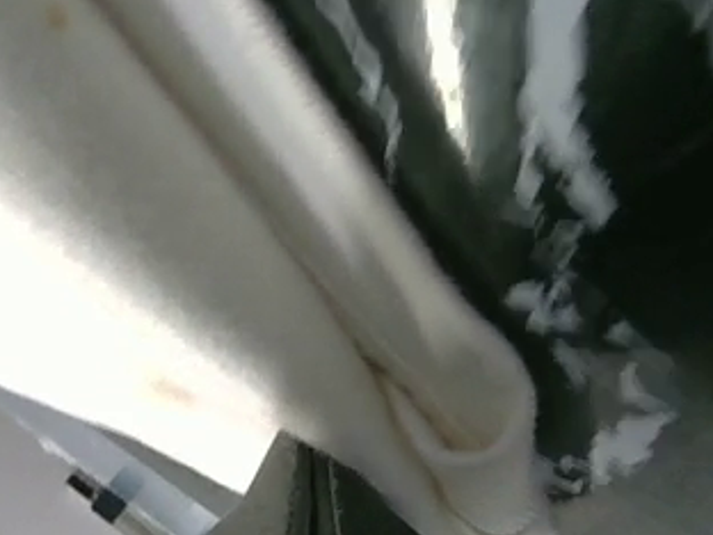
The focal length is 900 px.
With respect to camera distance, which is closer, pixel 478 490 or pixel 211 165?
pixel 211 165

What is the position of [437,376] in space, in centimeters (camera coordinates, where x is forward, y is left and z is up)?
(10.5, -0.9, -1.3)

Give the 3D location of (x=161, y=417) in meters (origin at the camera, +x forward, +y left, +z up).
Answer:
(0.158, 0.035, -0.027)

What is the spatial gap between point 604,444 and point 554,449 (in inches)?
0.43

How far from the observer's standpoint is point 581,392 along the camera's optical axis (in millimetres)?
97

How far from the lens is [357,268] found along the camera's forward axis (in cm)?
9.7

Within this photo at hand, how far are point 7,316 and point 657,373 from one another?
111 mm

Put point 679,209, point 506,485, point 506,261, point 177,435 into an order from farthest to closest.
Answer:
point 177,435
point 506,485
point 506,261
point 679,209

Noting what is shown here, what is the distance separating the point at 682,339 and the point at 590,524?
0.056 meters

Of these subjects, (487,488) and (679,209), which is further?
(487,488)

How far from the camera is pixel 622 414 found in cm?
9.5

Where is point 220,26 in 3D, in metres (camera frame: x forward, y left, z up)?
(0.079, 0.012, 0.021)

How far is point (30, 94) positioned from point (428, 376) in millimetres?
53

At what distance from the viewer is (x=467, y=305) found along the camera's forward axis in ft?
0.316

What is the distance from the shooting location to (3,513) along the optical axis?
6.340ft

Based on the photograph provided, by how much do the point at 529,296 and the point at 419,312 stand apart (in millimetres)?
14

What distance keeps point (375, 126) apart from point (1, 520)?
208.5 centimetres

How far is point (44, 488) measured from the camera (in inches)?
78.26

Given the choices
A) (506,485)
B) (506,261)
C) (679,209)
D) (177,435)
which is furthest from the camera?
(177,435)

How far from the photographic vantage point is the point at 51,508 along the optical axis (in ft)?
6.476

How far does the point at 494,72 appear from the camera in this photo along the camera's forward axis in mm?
67

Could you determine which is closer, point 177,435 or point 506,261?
point 506,261

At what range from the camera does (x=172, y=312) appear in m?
0.104
